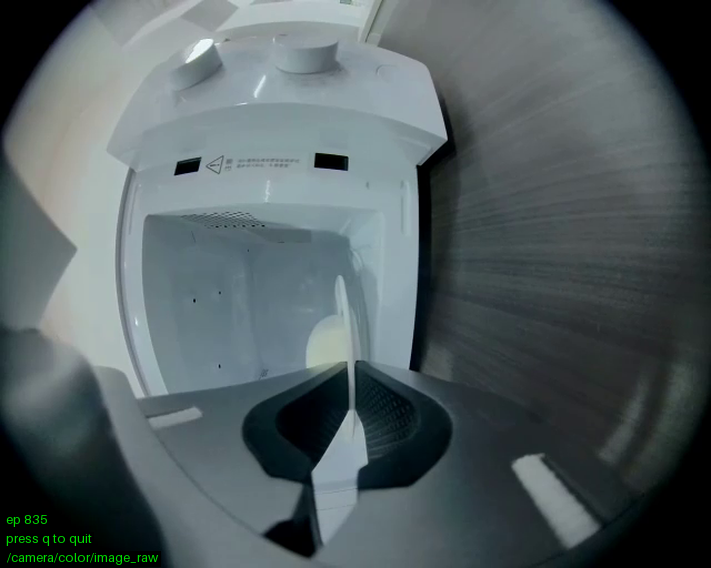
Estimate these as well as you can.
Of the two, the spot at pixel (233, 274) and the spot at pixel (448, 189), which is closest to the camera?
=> the spot at pixel (448, 189)
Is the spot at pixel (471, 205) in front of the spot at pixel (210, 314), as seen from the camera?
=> yes
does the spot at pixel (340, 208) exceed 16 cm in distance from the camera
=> no
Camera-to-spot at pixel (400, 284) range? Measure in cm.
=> 11.9 cm
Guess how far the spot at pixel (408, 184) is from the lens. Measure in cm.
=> 11.1 cm
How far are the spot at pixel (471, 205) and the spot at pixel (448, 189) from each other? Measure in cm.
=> 2.7 cm
